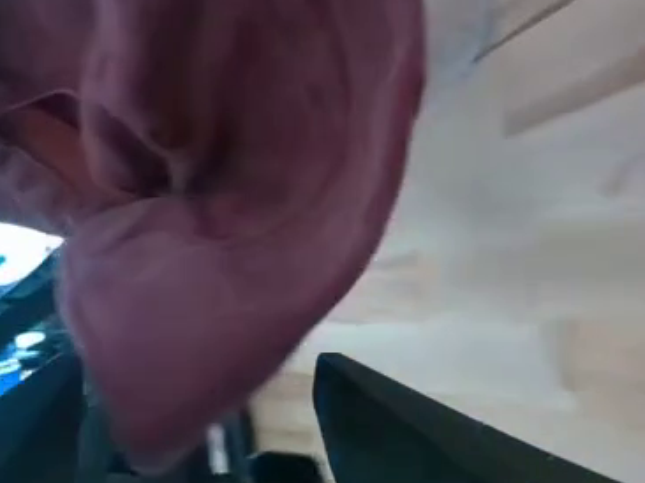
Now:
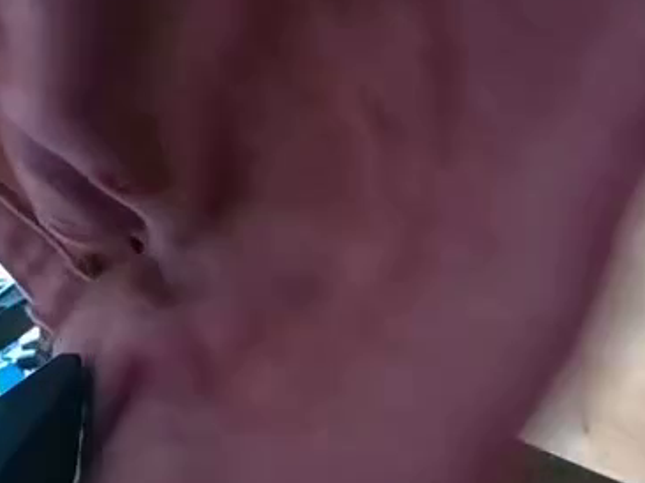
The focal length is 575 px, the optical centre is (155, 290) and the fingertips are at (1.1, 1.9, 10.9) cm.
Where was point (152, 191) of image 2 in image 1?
[181, 145]
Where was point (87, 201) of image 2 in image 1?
[129, 159]
